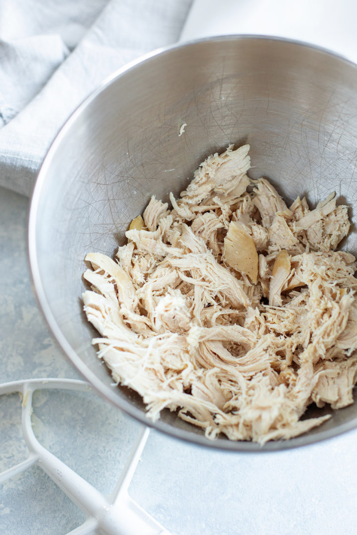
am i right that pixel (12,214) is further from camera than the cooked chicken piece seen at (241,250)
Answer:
yes
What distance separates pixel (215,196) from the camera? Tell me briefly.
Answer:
That's 0.332m.
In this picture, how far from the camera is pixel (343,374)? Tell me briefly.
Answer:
Somewhere near 0.274m.
